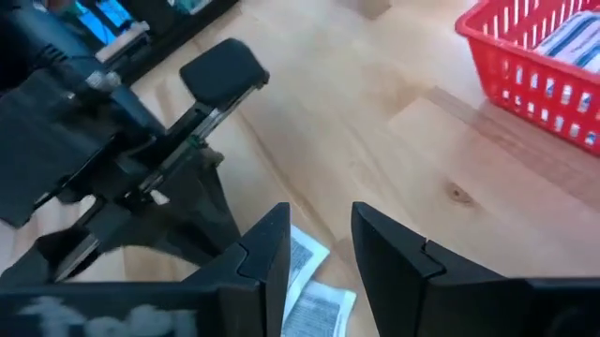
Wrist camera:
1. Tell me the distance from the viewpoint to the surface at (240,124). Answer in cm.
Around 26.8 cm.
2. The surface at (482,206) is how far from the camera? Answer in cm.
Around 15.6 cm.
3. Who's farther from the camera here, the surface at (422,303) or the surface at (114,188)?
My answer is the surface at (114,188).
